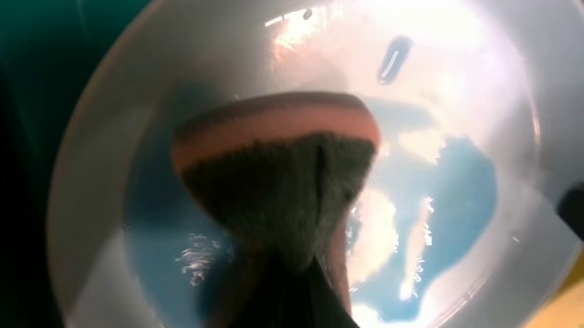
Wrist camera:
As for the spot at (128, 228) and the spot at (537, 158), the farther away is the spot at (537, 158).
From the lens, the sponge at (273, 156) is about 9 centimeters away.
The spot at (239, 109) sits 9 centimeters from the camera.
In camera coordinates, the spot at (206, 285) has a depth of 11 centimeters.
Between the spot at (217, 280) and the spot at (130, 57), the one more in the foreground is the spot at (130, 57).
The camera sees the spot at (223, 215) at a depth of 10 centimeters.
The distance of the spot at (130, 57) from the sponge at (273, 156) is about 5 centimeters.
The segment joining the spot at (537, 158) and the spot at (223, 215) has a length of 12 centimeters.
